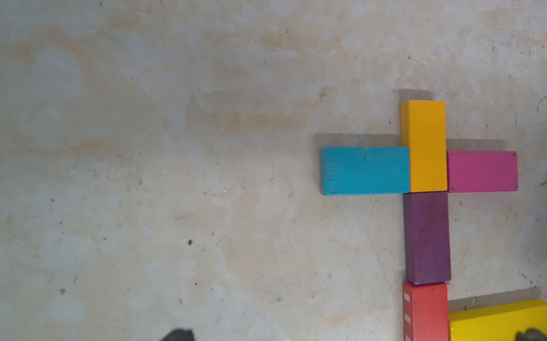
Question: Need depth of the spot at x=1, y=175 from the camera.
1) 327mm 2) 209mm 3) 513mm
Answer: 2)

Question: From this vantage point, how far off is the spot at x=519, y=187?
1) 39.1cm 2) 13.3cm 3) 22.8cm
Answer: 3)

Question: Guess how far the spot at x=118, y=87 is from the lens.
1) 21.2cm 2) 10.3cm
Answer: 1)

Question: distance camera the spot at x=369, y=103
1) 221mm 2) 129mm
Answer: 1)

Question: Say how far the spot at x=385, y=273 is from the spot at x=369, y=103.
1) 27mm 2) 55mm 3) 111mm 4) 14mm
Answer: 3)

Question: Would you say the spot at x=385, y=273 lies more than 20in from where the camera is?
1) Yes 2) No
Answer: 2)

